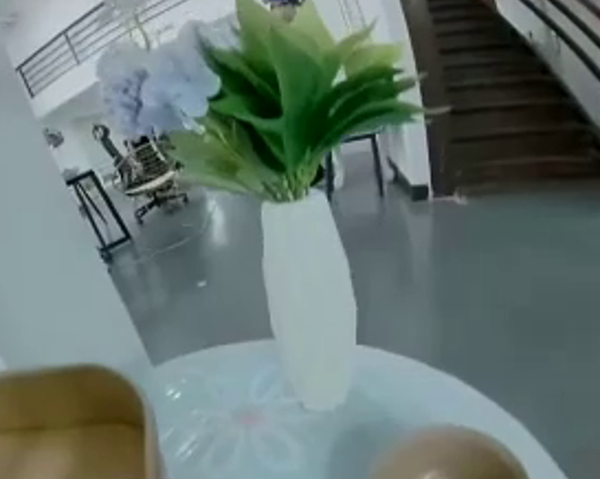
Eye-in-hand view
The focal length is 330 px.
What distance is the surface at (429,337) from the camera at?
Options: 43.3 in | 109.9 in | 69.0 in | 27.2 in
43.3 in
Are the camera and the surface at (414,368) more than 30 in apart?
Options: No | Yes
No
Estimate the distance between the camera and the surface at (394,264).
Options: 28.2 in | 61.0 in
61.0 in
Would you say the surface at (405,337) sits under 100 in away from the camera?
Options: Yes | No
Yes
